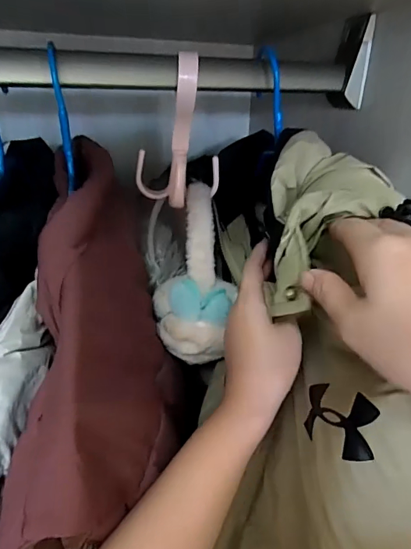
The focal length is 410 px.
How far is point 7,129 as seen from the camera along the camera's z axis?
53.1cm

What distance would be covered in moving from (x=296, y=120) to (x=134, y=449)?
397 mm

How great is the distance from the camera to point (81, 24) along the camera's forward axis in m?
0.651

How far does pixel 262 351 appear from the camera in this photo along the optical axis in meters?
0.321

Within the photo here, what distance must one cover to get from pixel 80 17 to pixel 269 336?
23.90 inches

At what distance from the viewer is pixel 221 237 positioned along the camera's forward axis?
0.485 m

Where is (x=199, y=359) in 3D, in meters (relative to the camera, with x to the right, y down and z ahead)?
(-0.006, 0.085, 0.413)

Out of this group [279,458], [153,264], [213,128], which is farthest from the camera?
[213,128]

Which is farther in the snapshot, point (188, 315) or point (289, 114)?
point (289, 114)

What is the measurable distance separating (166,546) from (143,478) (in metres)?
0.048

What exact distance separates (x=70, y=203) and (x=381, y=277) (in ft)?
0.698

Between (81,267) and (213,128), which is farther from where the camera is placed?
(213,128)

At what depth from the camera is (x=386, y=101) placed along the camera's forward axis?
377 mm

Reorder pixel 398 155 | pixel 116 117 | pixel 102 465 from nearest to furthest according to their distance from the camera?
pixel 102 465 < pixel 398 155 < pixel 116 117

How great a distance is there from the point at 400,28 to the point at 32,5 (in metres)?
0.517

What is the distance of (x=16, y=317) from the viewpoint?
0.275 meters

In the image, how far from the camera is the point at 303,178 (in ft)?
1.079

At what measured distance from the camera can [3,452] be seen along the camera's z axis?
0.815 feet

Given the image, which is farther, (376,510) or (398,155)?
(398,155)

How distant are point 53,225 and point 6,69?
13.8cm

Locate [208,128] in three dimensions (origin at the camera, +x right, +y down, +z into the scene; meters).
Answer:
(0.005, -0.227, 0.639)

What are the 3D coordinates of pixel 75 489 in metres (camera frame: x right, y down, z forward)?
(-0.063, 0.105, 0.201)

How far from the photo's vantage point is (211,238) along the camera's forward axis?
38.0 centimetres
